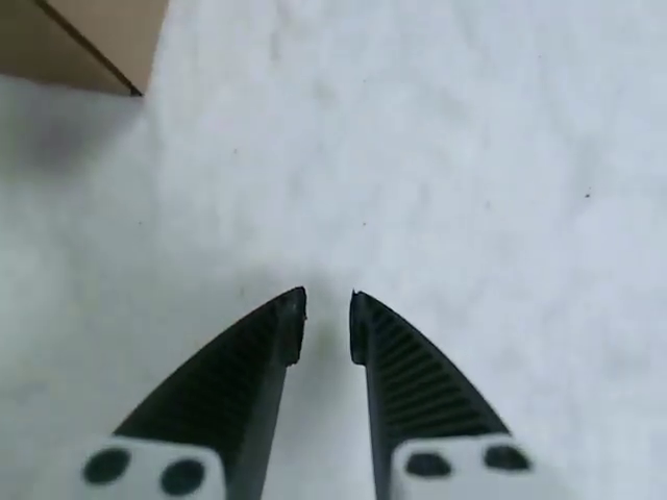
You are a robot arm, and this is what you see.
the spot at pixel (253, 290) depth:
18 cm
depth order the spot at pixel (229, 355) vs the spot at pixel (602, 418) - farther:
The spot at pixel (602, 418)
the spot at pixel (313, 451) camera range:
17 cm
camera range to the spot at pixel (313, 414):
17 cm
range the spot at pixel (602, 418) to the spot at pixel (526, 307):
5 cm
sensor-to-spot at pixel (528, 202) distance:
19 cm
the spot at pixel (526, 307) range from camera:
18 cm
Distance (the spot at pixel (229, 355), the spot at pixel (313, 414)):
7 cm
